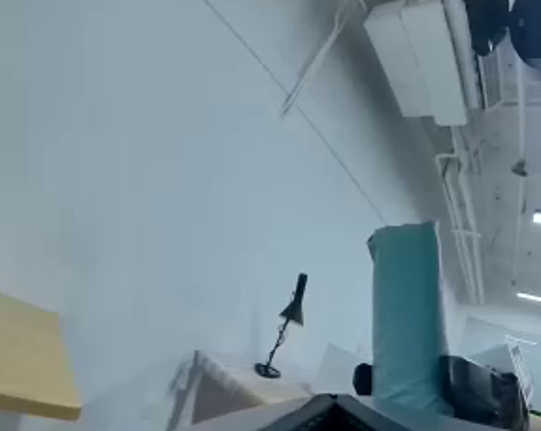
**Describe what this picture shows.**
It is a tilted view of a room with a large pale wall, a black lamp, a teal padded-looking object, a yellowish panel at the left, and pipes and lights along the ceiling.

**How far away does the point at 406,319 sit from the point where this was shot?**
Approximately 0.2 m.

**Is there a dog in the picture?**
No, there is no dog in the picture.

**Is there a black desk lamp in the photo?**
Yes, there is a black desk lamp.

